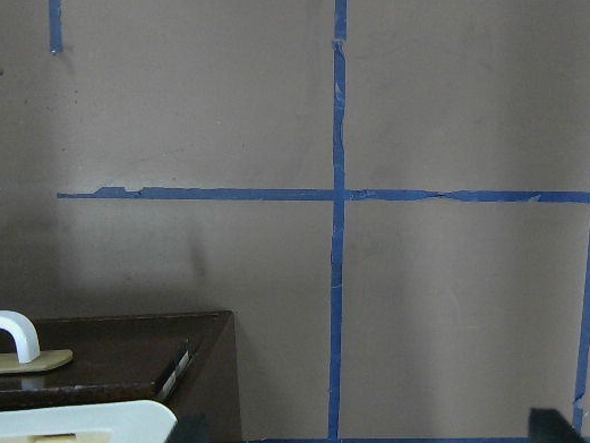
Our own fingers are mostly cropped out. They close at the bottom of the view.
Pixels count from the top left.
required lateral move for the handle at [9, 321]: left
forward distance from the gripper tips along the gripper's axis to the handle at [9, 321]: 20 centimetres
